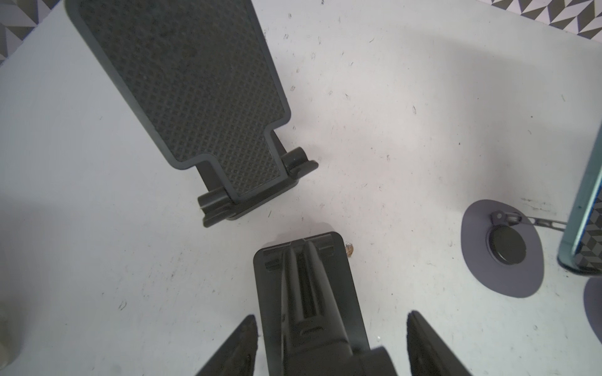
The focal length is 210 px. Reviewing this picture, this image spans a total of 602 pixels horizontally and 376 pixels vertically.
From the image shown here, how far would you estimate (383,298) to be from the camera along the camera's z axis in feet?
0.566

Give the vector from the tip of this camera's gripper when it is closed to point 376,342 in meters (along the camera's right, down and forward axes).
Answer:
(0.041, 0.048, 0.068)

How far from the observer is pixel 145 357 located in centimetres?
14.1

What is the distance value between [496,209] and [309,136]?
0.197 m

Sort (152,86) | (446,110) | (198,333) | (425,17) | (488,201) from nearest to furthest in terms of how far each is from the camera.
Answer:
(152,86) → (198,333) → (488,201) → (446,110) → (425,17)

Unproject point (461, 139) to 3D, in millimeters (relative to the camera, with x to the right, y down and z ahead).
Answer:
(152, -68, 234)

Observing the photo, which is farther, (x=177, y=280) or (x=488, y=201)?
(x=488, y=201)

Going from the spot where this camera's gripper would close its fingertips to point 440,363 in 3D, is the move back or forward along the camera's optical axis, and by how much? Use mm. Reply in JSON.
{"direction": "back", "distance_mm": 29}

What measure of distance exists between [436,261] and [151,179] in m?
0.254

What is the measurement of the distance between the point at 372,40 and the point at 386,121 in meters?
0.114

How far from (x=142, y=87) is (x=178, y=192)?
0.316 ft

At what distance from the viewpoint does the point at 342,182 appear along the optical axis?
0.199 meters

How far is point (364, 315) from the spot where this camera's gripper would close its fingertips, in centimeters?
8.6

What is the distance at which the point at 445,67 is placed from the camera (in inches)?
10.48

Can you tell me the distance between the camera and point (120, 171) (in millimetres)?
176

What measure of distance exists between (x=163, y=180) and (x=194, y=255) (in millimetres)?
68

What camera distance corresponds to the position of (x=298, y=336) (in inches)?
3.09

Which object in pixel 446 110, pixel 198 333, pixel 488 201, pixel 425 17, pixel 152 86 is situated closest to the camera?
pixel 152 86

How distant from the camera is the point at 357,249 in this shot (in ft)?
0.597

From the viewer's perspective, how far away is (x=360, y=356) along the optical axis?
0.236 ft

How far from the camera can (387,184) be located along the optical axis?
0.672ft

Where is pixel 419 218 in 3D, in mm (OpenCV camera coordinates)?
(90, 12, 198)

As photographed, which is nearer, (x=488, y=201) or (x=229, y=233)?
(x=229, y=233)

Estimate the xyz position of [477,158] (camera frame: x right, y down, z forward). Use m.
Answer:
(0.167, -0.047, 0.230)

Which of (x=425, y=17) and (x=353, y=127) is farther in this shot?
(x=425, y=17)

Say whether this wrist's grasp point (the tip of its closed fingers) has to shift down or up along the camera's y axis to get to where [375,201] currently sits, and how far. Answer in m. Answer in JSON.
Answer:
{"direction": "up", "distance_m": 0.053}

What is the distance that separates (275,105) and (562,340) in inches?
11.59
